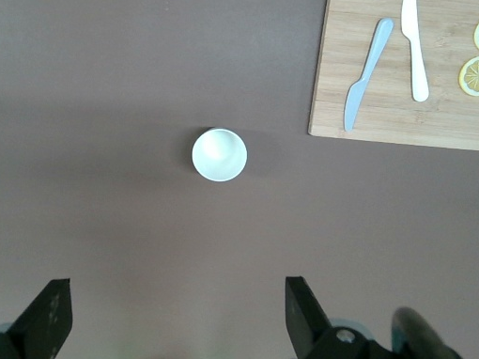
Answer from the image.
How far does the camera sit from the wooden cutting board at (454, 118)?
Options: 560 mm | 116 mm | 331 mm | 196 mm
560 mm
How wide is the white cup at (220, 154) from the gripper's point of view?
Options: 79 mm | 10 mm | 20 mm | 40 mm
79 mm
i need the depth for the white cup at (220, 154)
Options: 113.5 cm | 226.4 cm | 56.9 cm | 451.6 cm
56.9 cm
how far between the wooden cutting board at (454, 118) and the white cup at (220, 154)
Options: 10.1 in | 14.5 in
14.5 in
